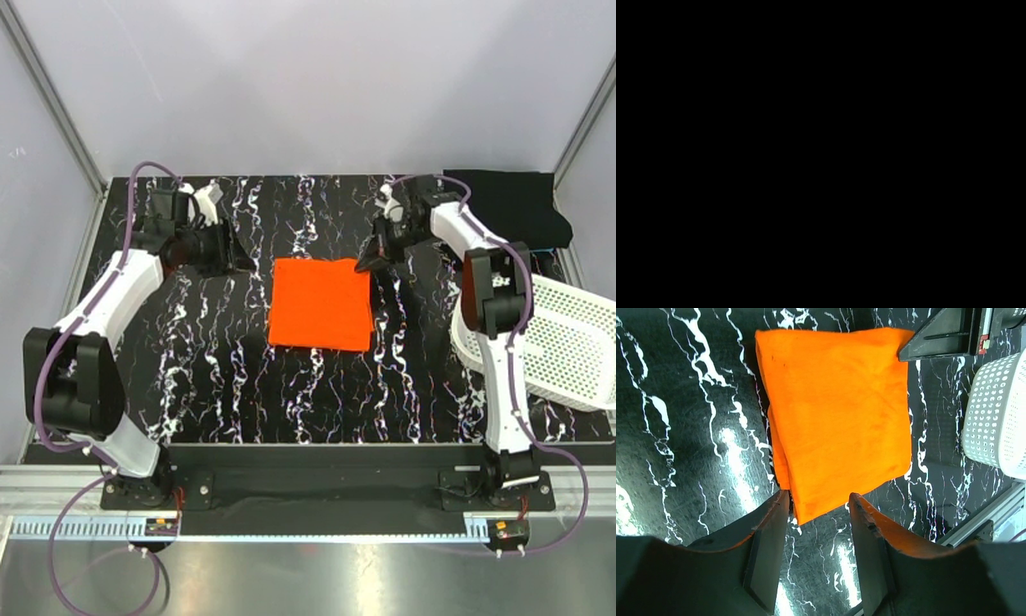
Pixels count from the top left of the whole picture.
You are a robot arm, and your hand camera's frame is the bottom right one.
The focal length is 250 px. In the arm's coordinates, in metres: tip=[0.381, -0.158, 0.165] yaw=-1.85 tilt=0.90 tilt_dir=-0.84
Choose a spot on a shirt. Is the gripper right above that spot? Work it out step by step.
Shirt: at (840, 411)
Going straight down, the gripper lands at: (743, 464)
Error right in the image ≈ 0.106 m
Error up in the image ≈ 0.061 m
Image right, in the arm's axes = (cos(yaw), sin(yaw)) = (cos(-1.85), sin(-1.85)) = (-0.276, -0.961)
Image up, in the arm's axes = (-sin(yaw), cos(yaw)) = (0.961, -0.276)
Move = error right × image right + error up × image up = 0.106 × (-0.276, -0.961) + 0.061 × (0.961, -0.276) = (0.029, -0.119) m
Goal = tip + move = (0.381, -0.158) + (0.029, -0.119) = (0.410, -0.277) m
Distance to move = √(0.029² + (-0.119)²) = 0.122 m
Lined up (within 0.02 m)? 0.122 ≥ 0.02, so no
